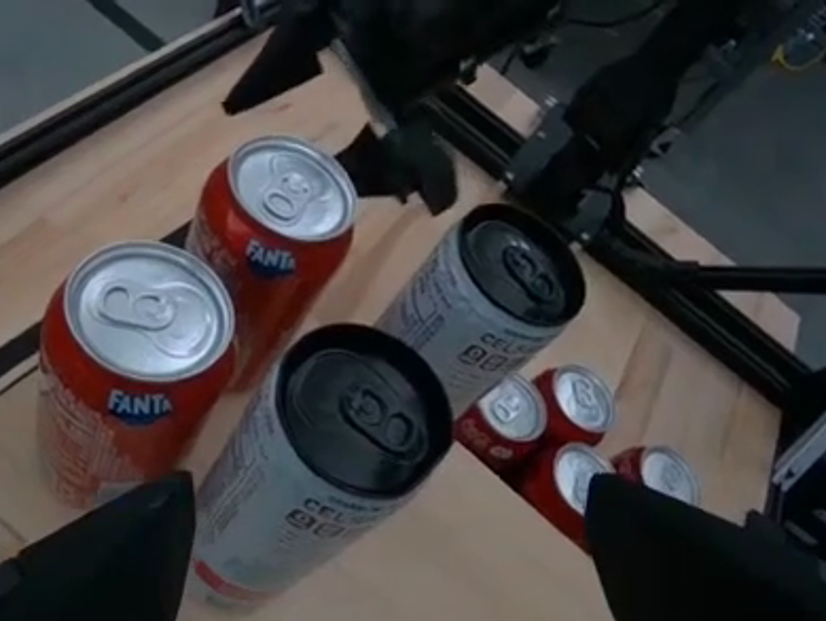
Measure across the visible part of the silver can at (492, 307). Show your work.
True size ≈ 5.2 cm
Edge pixels: (438, 246), (533, 354)
Size in the image = sqrt((533 - 438)^2 + (354 - 246)^2) = 144 px
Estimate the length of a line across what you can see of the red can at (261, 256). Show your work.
True size ≈ 5.8 cm
Edge pixels: (197, 212), (317, 295)
Size in the image = sqrt((317 - 197)^2 + (295 - 212)^2) = 146 px
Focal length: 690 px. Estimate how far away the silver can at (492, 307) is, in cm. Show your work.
Distance = focal length * true size / size in the image = 690 * 5.2 / 144 = 24.9 cm
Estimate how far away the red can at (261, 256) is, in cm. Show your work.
Distance = focal length * true size / size in the image = 690 * 5.8 / 146 = 27.4 cm
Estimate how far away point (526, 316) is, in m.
0.237
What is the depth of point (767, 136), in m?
3.014
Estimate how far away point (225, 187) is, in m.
0.262
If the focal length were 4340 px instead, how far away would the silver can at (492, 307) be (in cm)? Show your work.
Distance = focal length * true size / size in the image = 4340 * 5.2 / 144 = 156.7 cm
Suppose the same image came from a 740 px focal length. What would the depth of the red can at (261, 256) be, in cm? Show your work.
Distance = focal length * true size / size in the image = 740 * 5.8 / 146 = 29.4 cm
